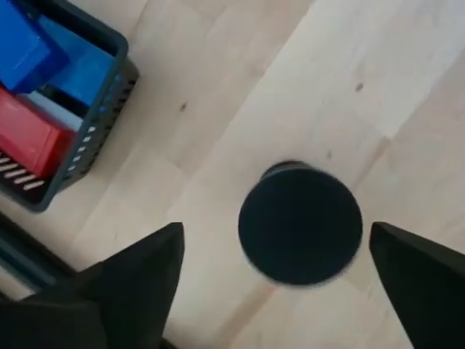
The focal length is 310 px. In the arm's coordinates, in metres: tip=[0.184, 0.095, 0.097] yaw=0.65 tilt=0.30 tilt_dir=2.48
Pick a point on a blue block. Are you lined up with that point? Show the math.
Blue block: at (18, 51)
Going straight down, the gripper lands at: (275, 229)
Error right in the image ~ -0.144 m
Error up in the image ~ 0.086 m
Image right, in the arm's axes = (cos(yaw), sin(yaw)) = (cos(0.65), sin(0.65)) = (0.796, 0.605)
Image up, in the arm's axes = (-sin(yaw), cos(yaw)) = (-0.605, 0.796)
Move = error right * image right + error up * image up = -0.144 * (0.796, 0.605) + 0.086 * (-0.605, 0.796) = (-0.167, -0.019) m
New position = tip + move = (0.184, 0.095) + (-0.167, -0.019) = (0.017, 0.076) m
Length of the move = sqrt((-0.167)**2 + (-0.019)**2) = 0.168 m
Lined up (within 0.02 m)? 0.168 >= 0.02, so no
